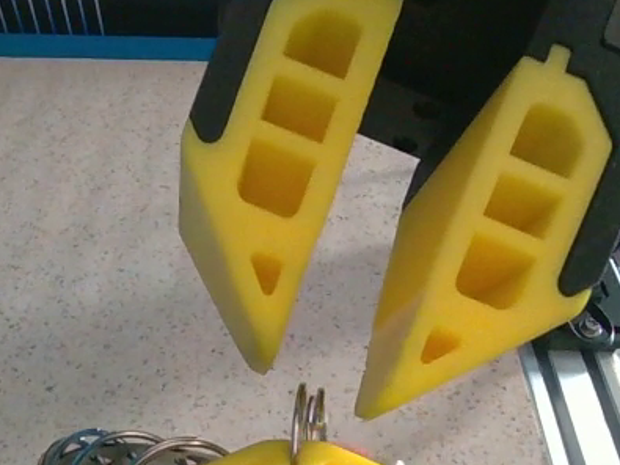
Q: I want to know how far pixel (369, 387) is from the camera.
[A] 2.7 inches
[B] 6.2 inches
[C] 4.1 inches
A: C
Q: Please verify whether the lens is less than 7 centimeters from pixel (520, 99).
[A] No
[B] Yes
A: A
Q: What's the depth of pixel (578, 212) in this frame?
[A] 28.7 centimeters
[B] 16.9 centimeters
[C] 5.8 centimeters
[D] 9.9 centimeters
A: D
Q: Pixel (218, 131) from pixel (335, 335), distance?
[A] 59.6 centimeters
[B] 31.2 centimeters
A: B
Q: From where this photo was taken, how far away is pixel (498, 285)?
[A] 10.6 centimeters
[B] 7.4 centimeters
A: A
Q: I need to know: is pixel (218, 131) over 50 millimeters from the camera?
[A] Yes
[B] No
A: A
